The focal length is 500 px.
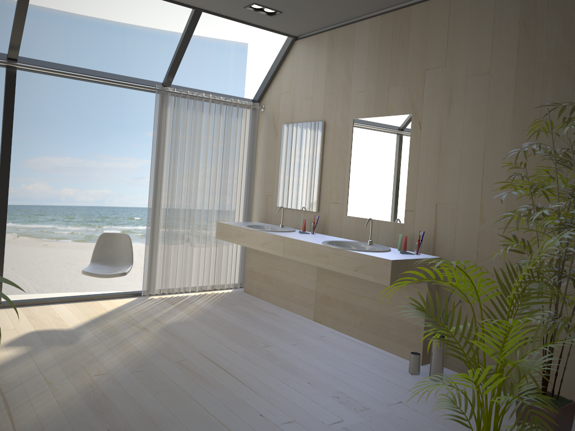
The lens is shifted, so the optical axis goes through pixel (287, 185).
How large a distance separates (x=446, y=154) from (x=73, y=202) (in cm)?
1271

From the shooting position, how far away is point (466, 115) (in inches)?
138

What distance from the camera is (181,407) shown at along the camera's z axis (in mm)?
2664

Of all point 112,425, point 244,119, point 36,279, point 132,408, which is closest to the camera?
point 112,425

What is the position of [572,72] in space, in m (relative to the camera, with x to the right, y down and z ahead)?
(1.70, -0.68, 2.96)

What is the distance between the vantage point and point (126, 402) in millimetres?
2669

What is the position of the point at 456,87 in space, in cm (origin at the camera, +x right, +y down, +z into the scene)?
(122, -71, 359)

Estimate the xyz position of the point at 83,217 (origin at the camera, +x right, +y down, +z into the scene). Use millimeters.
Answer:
(-5827, 908, 14190)

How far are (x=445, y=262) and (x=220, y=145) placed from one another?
2.72 metres

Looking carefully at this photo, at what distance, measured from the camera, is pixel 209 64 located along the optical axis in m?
15.4

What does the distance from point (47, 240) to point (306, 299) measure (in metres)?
11.4

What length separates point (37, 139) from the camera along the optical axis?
13.6 meters

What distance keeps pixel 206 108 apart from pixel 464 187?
2816 millimetres

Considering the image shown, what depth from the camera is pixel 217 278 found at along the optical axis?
539 cm

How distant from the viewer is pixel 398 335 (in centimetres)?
372

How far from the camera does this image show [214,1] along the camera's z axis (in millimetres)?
4285

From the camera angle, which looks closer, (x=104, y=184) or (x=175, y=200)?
(x=175, y=200)

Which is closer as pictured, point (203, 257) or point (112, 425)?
point (112, 425)

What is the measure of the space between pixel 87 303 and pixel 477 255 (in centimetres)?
339

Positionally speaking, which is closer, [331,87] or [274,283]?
[331,87]

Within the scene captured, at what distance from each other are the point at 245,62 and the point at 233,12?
449 inches

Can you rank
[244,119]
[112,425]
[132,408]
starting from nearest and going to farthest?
[112,425], [132,408], [244,119]

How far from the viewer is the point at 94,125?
14223 mm
